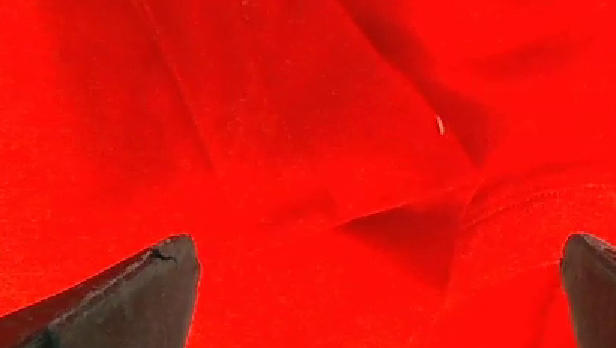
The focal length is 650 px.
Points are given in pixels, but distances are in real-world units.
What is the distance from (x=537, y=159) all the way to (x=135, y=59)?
0.382 ft

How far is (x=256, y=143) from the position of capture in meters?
0.18

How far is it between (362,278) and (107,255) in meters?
0.07

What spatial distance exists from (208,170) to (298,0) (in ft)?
0.17

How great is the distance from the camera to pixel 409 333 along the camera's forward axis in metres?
0.21

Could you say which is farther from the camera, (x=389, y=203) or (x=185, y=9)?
(x=389, y=203)

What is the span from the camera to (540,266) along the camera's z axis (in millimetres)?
204

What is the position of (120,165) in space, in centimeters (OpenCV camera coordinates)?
(-4.9, -0.2, 17.8)

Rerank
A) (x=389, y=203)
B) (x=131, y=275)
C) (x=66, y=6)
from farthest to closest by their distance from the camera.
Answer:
1. (x=389, y=203)
2. (x=66, y=6)
3. (x=131, y=275)

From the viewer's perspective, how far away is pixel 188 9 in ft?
0.54

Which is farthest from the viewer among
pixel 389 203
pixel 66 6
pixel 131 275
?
pixel 389 203

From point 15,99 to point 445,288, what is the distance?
0.13 meters

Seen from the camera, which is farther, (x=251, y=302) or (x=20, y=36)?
(x=251, y=302)

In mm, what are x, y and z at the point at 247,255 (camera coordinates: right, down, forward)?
(-17, 24, 194)

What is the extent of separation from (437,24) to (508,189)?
0.185 feet

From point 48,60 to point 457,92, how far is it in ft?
0.35

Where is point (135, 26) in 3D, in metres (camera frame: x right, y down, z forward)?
(-0.042, -0.036, 0.164)

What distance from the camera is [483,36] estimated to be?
0.573 ft

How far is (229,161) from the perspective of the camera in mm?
181

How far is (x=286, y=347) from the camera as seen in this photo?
20.9 centimetres

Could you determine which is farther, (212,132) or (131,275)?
(212,132)

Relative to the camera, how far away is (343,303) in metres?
0.20

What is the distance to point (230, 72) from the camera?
17.2cm
